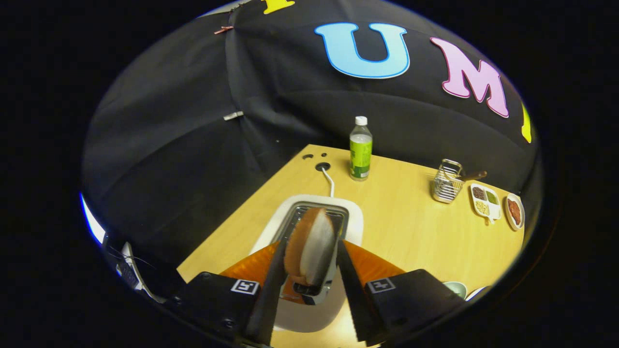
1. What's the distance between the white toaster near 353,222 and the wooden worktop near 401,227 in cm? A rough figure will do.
22
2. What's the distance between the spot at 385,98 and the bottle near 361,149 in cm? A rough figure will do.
25
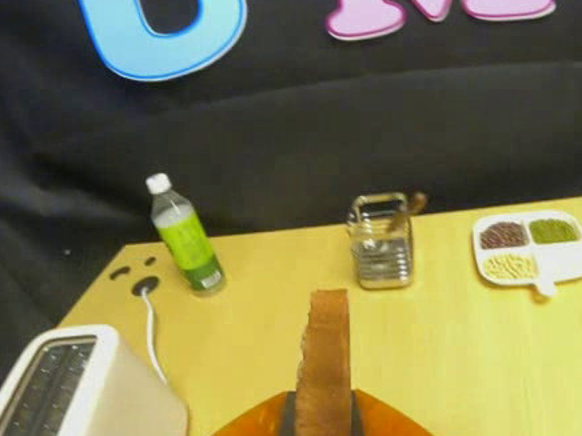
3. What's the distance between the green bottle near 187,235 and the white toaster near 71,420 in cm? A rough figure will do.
38
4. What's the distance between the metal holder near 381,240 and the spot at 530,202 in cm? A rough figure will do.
34
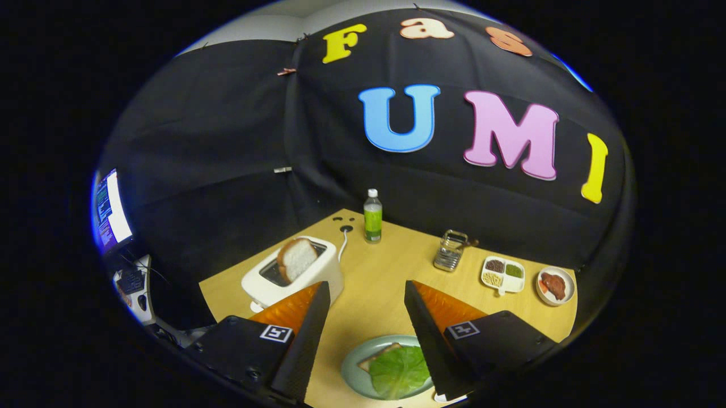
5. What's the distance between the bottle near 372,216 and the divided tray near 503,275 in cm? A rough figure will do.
47
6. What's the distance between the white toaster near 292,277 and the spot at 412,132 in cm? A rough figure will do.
62
